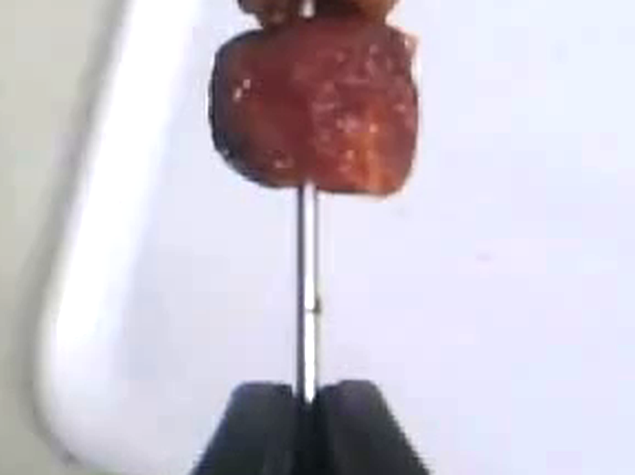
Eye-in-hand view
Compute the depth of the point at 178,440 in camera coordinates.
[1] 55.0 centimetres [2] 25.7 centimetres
2
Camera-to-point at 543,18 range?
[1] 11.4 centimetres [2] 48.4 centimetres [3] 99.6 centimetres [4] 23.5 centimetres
4
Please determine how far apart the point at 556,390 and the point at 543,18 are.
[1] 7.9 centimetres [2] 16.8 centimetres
1
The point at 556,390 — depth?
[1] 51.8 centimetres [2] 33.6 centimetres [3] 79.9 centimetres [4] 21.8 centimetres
4
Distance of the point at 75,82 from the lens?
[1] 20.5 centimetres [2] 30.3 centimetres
2
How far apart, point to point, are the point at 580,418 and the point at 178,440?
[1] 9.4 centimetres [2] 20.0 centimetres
1
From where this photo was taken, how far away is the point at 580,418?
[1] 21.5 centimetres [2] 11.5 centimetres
1
